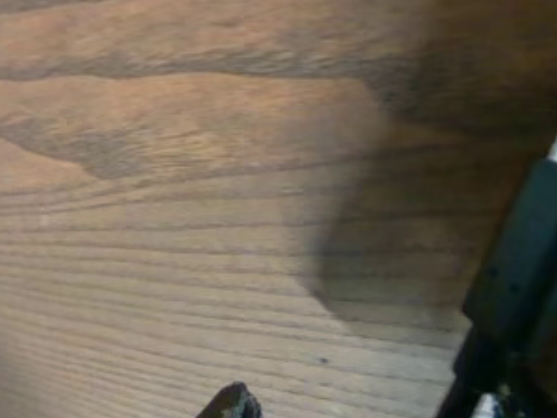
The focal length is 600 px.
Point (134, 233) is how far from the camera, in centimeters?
13.8 cm
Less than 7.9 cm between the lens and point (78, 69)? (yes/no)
no
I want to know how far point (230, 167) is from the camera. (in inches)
4.3 in
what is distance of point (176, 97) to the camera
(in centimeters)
11.2 cm
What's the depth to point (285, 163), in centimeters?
10.1 cm
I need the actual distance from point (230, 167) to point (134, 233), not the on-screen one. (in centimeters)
3.8 cm
